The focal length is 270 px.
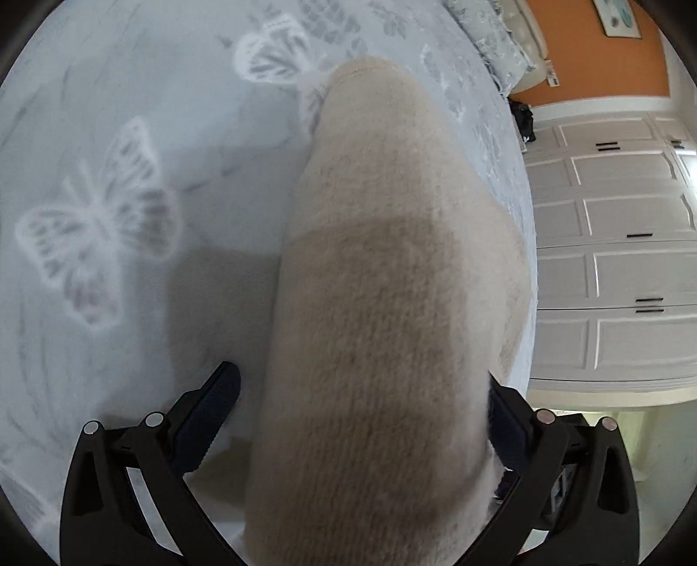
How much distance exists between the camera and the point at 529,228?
74.6 centimetres

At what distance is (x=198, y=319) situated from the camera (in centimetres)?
9.1

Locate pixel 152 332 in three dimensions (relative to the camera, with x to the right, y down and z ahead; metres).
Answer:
(-0.071, 0.018, 0.078)

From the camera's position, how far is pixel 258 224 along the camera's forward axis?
0.363ft

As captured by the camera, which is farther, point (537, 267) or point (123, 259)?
point (537, 267)

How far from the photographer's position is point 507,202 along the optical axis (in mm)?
493

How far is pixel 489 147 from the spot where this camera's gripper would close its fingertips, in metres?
0.52

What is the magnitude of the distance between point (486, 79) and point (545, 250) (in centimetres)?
115.4

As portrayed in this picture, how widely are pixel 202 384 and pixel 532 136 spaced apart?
249.4 cm

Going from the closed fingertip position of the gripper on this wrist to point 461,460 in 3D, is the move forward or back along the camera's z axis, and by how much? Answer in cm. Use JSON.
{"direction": "back", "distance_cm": 7.1}

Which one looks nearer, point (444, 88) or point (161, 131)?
point (161, 131)

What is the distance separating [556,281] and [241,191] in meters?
1.76

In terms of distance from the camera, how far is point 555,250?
52.04 inches

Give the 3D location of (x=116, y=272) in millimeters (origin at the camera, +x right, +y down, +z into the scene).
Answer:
(-81, -4, 68)

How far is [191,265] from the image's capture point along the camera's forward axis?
0.296 feet

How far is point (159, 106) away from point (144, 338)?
9.5cm

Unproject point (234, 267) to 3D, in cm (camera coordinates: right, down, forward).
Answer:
(-4.6, -0.6, 10.3)

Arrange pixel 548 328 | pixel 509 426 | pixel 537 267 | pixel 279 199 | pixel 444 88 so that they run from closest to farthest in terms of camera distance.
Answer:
1. pixel 509 426
2. pixel 279 199
3. pixel 444 88
4. pixel 548 328
5. pixel 537 267

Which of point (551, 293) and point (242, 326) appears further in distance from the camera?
point (551, 293)

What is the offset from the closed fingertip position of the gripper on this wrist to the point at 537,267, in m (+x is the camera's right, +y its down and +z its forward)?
(1.207, -0.137, 1.259)

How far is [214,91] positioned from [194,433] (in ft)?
0.46

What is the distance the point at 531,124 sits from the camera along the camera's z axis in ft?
4.95

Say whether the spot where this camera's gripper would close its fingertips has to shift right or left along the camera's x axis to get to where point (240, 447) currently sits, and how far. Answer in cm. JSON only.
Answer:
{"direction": "left", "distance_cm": 4.8}

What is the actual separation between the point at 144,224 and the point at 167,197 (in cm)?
1.4

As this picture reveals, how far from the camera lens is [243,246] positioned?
106 millimetres

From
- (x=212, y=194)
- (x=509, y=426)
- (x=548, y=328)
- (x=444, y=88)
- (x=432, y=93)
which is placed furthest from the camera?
(x=548, y=328)

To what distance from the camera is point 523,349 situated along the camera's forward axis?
1.959ft
